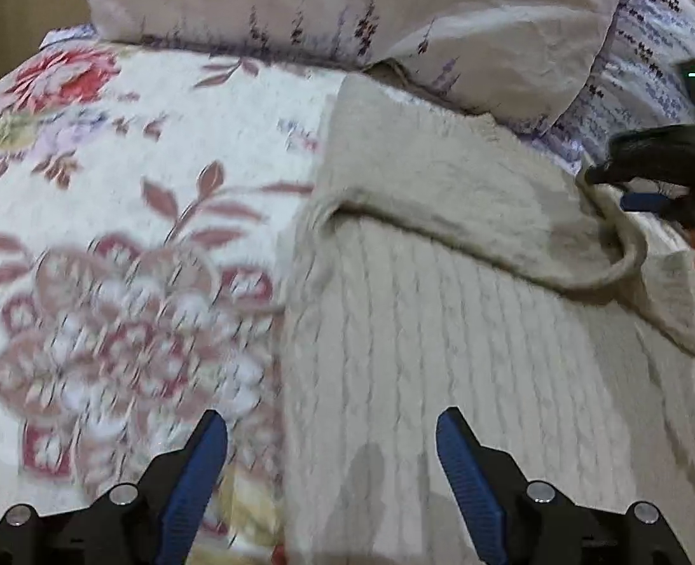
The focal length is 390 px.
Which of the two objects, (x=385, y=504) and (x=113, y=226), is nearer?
(x=385, y=504)

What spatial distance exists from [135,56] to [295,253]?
0.267 m

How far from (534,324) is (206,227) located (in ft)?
0.602

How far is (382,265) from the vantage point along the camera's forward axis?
0.639ft

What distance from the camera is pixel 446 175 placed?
0.268m

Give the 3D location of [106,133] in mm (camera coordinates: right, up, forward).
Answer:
(-153, 101, 206)

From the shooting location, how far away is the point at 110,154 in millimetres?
195

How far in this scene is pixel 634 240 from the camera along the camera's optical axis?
0.833 feet

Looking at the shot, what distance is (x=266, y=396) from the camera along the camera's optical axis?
144mm

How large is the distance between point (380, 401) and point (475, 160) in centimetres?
22.8

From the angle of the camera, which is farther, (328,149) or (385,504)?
(328,149)

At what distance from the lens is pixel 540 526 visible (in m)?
0.060

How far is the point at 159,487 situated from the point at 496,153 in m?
0.346

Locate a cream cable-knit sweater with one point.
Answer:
[462, 338]

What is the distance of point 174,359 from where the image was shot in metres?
0.141

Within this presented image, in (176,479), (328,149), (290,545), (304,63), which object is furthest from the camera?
(304,63)

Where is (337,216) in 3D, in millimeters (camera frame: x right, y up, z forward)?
(-5, 36, 208)

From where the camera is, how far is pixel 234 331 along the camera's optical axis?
0.155 metres

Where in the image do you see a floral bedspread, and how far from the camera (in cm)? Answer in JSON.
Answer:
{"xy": [81, 236], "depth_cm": 15.8}
